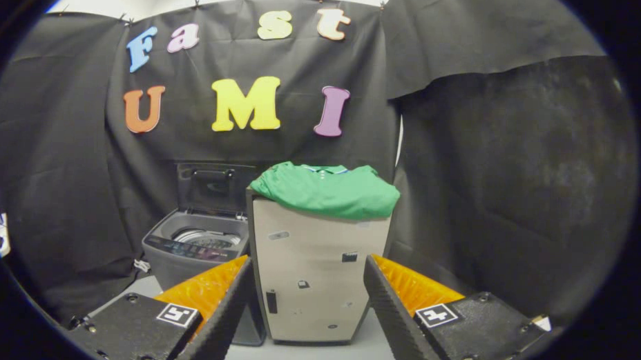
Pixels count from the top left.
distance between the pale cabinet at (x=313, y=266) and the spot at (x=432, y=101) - 80.2 centimeters
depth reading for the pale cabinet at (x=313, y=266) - 57.2 centimeters
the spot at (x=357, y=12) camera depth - 89.3 centimeters
